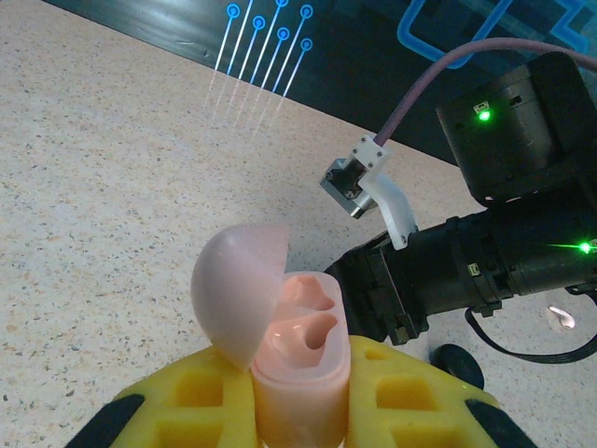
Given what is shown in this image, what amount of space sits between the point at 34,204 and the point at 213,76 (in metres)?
0.334

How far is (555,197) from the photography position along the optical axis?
196 millimetres

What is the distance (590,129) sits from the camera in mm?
173

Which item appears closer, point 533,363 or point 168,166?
point 168,166

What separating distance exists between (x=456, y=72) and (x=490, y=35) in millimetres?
64

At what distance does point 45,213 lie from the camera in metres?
0.267

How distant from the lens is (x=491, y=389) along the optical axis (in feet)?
1.105

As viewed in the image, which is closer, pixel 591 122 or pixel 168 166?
pixel 591 122

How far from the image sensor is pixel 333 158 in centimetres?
51.0

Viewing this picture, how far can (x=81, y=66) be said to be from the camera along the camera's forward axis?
0.408m

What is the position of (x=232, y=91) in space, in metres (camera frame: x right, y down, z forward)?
(-0.094, -0.190, 0.519)

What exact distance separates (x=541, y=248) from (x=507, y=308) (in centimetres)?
29.2

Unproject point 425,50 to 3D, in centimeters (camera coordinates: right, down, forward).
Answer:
(19.3, -26.2, 54.7)

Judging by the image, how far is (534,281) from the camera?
0.200 m

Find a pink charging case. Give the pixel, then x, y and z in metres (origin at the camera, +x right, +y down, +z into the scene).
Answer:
(303, 347), at (0.001, 0.025, 0.073)

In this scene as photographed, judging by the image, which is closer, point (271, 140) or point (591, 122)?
point (591, 122)

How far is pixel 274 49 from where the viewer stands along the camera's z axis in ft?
1.740

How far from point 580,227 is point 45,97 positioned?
44.2 cm
